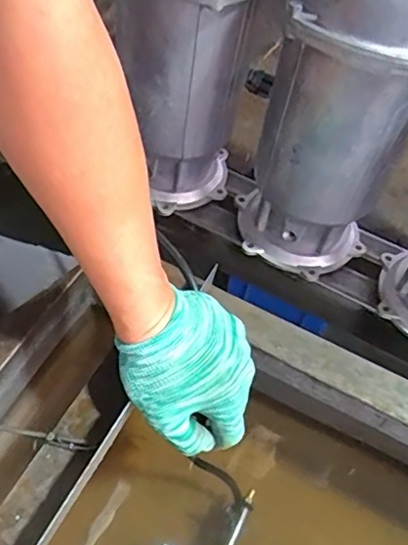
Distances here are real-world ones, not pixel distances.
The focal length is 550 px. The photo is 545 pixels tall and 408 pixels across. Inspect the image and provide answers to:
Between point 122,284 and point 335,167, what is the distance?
211 millimetres

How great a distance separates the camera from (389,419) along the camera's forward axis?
1.616 ft

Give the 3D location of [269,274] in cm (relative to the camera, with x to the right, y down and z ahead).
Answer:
(6.8, 0.4, 59.0)

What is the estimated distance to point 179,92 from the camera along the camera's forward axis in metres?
0.486

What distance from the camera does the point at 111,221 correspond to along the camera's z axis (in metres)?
0.332

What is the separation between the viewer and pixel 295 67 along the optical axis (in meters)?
0.425

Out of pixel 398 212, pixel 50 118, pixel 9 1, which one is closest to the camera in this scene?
pixel 9 1

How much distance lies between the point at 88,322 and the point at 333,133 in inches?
12.96

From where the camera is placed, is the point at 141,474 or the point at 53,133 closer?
the point at 53,133

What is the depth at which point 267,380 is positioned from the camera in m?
0.542

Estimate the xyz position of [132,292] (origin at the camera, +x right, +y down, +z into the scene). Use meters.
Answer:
(-0.049, 0.014, 0.368)

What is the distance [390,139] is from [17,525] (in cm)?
40.6

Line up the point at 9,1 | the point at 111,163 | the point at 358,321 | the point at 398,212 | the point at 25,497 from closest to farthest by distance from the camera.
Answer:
1. the point at 9,1
2. the point at 111,163
3. the point at 25,497
4. the point at 358,321
5. the point at 398,212

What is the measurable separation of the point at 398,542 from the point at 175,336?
0.357 m

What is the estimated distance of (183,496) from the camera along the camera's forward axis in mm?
589

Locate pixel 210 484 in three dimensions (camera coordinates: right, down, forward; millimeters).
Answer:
(7, 235, 598)

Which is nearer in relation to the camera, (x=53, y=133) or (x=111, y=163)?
(x=53, y=133)

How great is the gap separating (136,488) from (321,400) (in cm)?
22.5

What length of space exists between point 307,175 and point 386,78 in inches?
4.03

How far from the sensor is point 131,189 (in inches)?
13.14

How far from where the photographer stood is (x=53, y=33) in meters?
0.252

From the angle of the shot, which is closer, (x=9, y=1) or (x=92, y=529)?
(x=9, y=1)

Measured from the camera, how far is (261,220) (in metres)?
0.574
